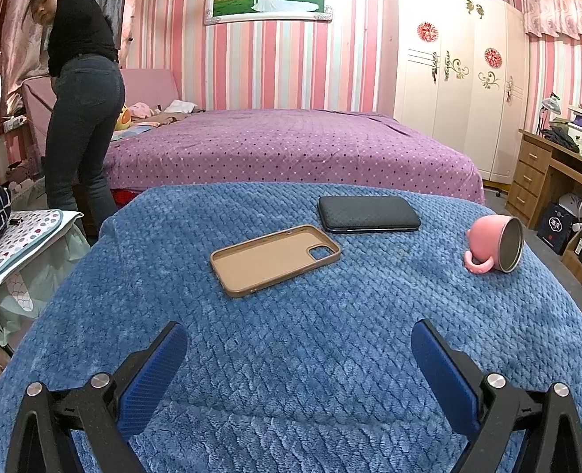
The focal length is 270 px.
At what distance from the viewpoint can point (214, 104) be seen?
2670 mm

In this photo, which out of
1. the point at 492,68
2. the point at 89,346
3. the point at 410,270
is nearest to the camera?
the point at 89,346

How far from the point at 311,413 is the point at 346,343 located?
0.241ft

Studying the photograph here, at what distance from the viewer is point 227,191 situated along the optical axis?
0.464 m

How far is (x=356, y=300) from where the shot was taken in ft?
0.884

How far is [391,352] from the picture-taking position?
0.687 ft

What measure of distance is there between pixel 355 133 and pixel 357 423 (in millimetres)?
1200

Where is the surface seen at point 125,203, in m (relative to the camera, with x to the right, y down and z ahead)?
(-0.748, -0.156, 1.071)

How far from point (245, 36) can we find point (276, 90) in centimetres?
72.5

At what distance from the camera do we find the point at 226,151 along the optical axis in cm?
98.8

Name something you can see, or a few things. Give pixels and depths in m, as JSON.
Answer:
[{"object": "blue quilted fleece blanket", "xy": [298, 364], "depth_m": 0.204}, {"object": "tan empty phone case", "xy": [273, 260], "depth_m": 0.319}, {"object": "black rectangular wallet-like case", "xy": [368, 214], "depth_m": 0.394}]

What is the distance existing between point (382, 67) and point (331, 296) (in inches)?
111.58

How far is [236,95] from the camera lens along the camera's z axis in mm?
2619

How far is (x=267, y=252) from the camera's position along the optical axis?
0.329m

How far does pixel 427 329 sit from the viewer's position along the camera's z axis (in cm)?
9.2

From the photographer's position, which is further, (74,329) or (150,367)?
(74,329)

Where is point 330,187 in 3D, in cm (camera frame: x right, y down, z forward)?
(7.0, -8.8, 47.8)

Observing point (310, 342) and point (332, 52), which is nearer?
point (310, 342)
